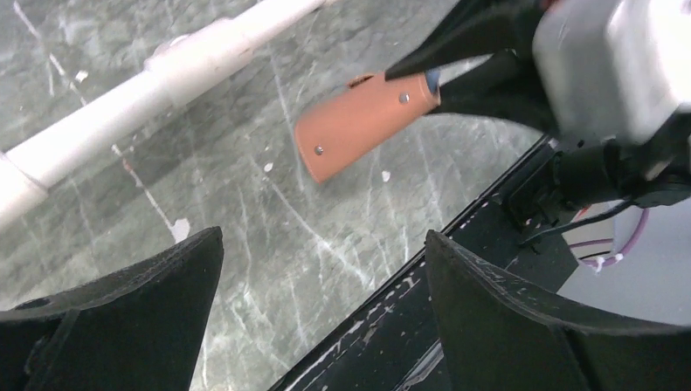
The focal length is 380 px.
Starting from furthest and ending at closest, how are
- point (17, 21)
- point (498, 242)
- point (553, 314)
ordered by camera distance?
point (498, 242) > point (17, 21) > point (553, 314)

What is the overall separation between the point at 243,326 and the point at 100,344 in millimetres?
207

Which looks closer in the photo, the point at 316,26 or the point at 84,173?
the point at 84,173

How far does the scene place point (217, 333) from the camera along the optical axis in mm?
259

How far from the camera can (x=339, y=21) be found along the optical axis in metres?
0.355

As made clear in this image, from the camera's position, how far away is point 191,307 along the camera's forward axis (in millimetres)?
115

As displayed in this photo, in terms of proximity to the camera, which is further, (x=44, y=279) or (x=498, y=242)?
(x=498, y=242)

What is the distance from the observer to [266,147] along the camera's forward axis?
300 millimetres

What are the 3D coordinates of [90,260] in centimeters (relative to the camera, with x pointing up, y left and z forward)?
(-4.2, 16.3, 23.6)

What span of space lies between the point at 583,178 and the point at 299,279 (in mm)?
307

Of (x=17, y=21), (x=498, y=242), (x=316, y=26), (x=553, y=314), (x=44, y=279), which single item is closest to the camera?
(x=553, y=314)

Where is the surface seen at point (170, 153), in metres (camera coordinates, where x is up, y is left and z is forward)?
(0.031, 0.126, 0.269)

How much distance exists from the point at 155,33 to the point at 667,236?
0.642 metres

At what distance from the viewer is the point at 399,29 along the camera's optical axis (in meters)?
0.384

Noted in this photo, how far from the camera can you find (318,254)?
300 millimetres

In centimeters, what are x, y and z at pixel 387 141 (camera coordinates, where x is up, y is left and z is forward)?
(5.0, -3.9, 34.9)

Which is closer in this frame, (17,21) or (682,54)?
(682,54)

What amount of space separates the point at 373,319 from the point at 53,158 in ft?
0.792

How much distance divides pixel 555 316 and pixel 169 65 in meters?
0.231

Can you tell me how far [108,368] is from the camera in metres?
0.074

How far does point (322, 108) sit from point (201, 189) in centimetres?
10.6

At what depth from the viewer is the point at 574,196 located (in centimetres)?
40.4

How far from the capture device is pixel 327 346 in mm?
289
